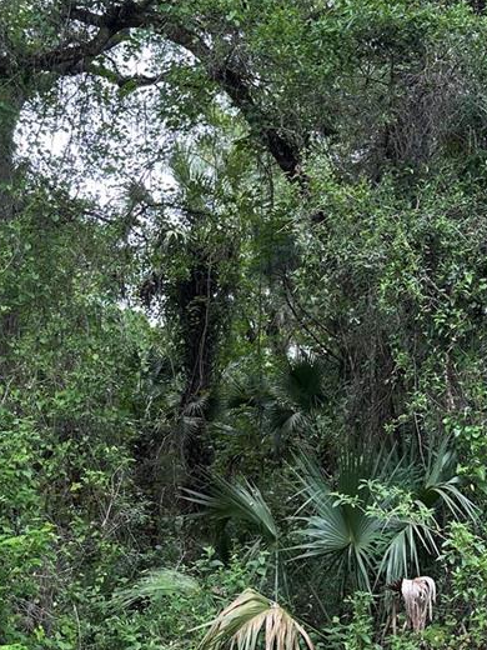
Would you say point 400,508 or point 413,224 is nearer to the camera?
point 400,508

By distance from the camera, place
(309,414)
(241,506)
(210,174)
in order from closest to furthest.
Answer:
1. (241,506)
2. (309,414)
3. (210,174)

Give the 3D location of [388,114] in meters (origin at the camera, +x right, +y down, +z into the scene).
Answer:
(1.23, -1.76, 7.68)

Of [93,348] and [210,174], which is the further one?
[210,174]

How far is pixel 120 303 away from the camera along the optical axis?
8743 millimetres

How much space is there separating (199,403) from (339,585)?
3745 millimetres

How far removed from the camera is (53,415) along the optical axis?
7.05 metres

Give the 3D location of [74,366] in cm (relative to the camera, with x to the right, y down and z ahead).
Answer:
(-159, 40, 749)

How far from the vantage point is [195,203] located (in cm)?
983

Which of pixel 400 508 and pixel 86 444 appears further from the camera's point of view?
pixel 86 444

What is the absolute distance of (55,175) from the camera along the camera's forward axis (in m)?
9.06

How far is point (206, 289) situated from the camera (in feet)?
32.5

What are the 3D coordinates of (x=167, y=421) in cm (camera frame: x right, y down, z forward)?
(-86, 110, 904)

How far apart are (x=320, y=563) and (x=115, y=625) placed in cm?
166

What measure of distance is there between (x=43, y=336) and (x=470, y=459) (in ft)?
13.0

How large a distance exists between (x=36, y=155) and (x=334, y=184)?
3.56 meters

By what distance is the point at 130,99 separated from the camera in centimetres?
975

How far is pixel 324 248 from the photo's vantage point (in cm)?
714

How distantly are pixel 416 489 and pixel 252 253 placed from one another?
13.4 ft

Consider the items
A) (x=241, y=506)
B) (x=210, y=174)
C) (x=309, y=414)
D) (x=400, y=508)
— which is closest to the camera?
(x=400, y=508)

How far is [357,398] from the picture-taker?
24.3ft

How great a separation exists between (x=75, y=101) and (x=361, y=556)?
6095 mm

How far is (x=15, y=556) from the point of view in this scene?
5227 millimetres
